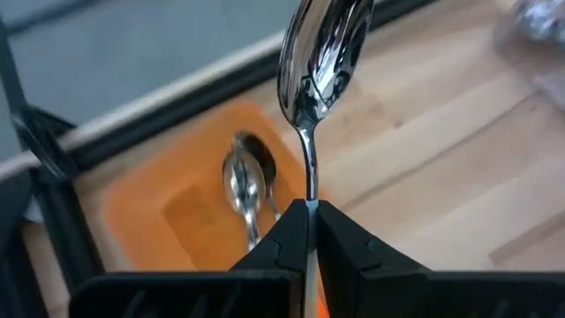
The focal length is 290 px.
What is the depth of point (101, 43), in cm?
106.4
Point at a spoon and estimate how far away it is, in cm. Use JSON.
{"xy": [242, 175], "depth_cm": 23.3}
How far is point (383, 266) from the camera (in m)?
0.059
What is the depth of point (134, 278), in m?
0.034
